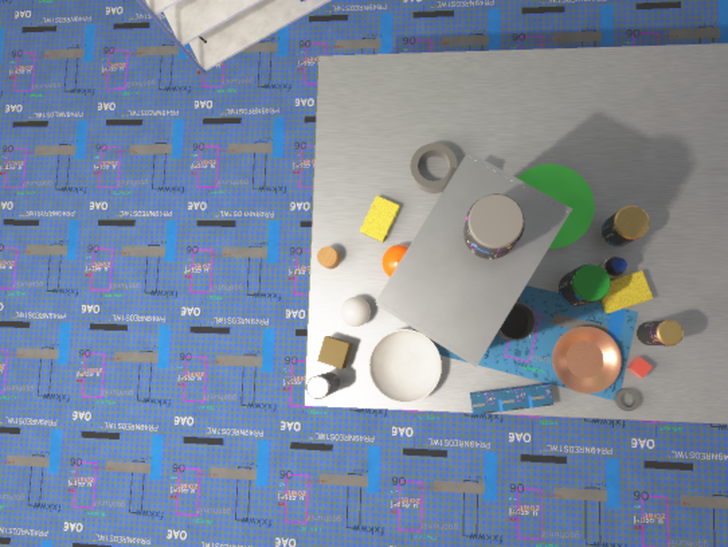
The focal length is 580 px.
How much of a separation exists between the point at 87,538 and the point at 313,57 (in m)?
1.910

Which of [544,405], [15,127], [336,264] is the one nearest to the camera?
[544,405]

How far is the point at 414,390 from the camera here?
1349 millimetres

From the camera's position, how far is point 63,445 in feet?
6.893

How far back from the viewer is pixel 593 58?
1.397m

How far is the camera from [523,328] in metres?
1.342

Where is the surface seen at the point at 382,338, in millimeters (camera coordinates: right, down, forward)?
(42, 150, 1342)

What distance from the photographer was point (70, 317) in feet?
7.066

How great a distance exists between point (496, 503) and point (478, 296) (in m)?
1.257

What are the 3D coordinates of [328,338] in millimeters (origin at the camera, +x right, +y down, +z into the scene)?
(-83, 151, 1344)

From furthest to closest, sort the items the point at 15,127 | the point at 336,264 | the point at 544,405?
the point at 15,127 > the point at 336,264 > the point at 544,405

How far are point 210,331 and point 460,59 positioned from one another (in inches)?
49.44

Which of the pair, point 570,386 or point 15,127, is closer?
point 570,386

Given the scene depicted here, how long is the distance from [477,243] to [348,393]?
0.695 meters

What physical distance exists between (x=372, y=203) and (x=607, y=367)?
66.5cm

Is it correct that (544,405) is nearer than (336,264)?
Yes

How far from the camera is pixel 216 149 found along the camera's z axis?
2.151 m

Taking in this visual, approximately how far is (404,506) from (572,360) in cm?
89.7

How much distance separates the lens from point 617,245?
4.327ft

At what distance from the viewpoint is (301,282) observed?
2.050m

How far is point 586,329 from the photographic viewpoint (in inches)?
51.57

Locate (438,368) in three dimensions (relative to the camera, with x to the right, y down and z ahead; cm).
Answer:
(17.2, 22.0, 132.7)

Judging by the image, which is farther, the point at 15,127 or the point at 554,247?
the point at 15,127
